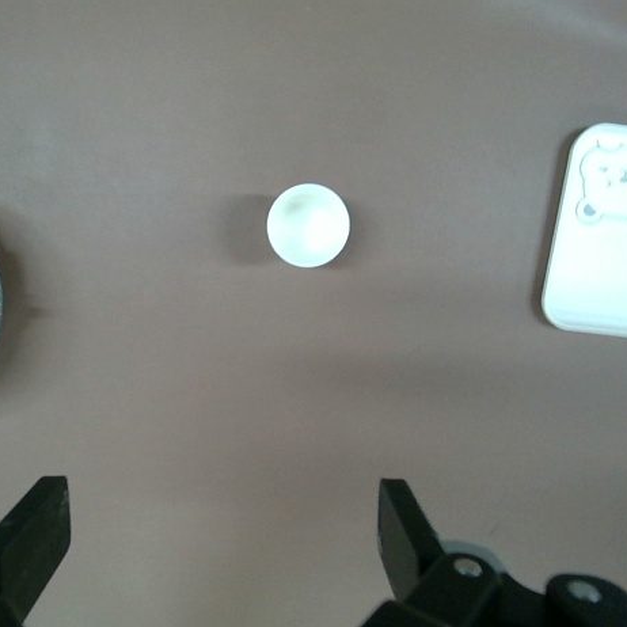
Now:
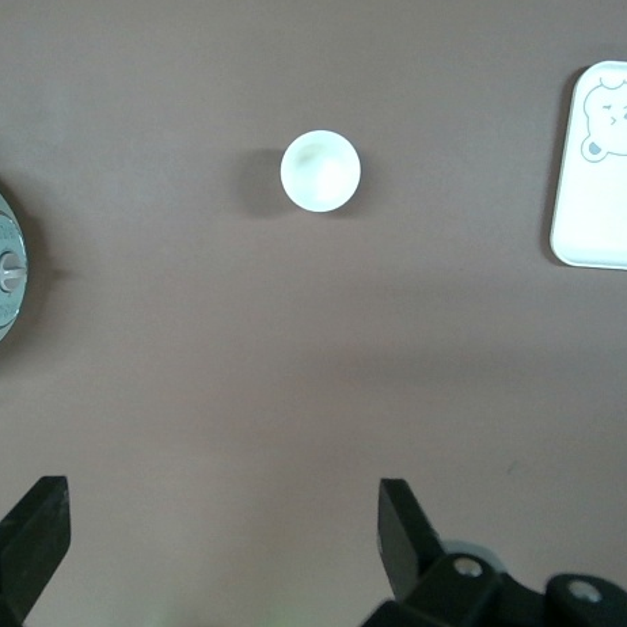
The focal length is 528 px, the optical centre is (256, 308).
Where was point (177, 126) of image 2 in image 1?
[163, 167]
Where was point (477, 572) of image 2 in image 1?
on the gripper
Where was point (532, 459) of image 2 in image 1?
[515, 522]
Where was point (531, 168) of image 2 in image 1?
[524, 227]
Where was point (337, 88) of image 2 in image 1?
[330, 137]
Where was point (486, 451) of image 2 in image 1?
[468, 512]
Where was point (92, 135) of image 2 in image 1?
[76, 171]
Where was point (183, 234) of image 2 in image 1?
[166, 277]
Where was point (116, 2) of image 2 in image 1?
[106, 38]
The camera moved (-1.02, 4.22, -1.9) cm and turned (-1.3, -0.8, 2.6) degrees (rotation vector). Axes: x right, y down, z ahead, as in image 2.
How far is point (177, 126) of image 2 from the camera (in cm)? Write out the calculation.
Same point in image 1: (163, 167)
Lens distortion: small
With the camera's turn undone = (163, 167) rotated by (1.3, 0.8, -2.6) degrees = (163, 159)
Parallax in y = 159 - 126 = 33 px
Pixels from centre = 159 - 308 = -149 px
Depth = (focal length * move down - pixels from centre * move ahead) / parallax = (528 * 4.22 - (-149) * (-1.9)) / 33 = (2228.16 - 283.1) / 33 = 1945.06 / 33 = 58.9 cm
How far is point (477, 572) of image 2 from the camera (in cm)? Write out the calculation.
Same point in image 1: it moves with the camera, so can't triangulate
Depth by eye ≈ 10.3 cm
